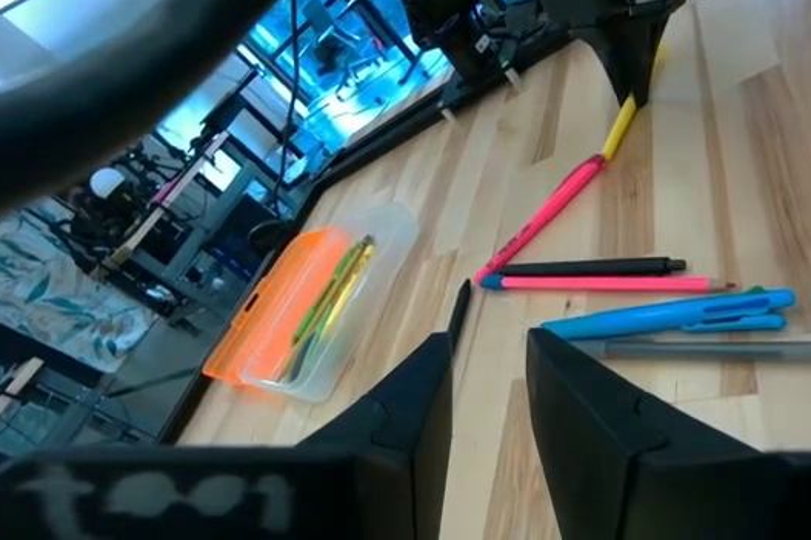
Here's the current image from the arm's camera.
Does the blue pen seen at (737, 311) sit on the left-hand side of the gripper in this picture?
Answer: Nope
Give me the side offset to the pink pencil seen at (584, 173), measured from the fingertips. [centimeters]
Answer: Right: 9.4 cm
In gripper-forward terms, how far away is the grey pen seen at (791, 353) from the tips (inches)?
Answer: 3.5 in
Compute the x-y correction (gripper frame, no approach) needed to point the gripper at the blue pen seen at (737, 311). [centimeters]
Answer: Right: 12.4 cm; down: 4.2 cm
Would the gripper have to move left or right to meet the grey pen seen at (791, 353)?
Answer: Right
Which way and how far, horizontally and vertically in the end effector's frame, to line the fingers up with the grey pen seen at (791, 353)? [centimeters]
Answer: Right: 13.5 cm; down: 5.0 cm
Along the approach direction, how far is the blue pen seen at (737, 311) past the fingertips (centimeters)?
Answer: 11.4 cm
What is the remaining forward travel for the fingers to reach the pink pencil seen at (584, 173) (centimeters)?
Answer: 29.4 cm
